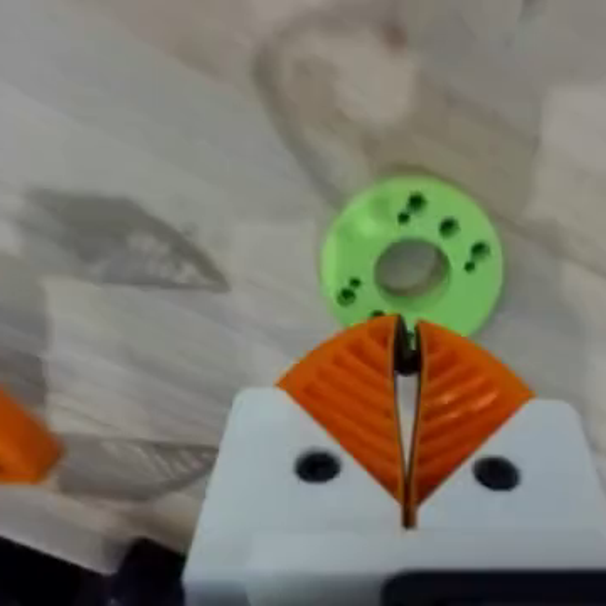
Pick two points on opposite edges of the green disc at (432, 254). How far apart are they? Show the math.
Actual size ≈ 8.6 cm
Edge pixels: (324, 245), (502, 260)
Apparent size = √((502 - 324)² + (260 - 245)²) = 179 px
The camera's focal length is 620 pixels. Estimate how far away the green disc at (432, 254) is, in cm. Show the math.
Depth = focal length × actual size / apparent size = 620 × 8.6 / 179 = 29.8 cm
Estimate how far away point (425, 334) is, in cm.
18.4
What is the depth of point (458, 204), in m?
0.29
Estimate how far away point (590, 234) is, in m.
0.31
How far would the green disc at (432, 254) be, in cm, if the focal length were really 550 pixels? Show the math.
Depth = focal length × actual size / apparent size = 550 × 8.6 / 179 = 26.4 cm
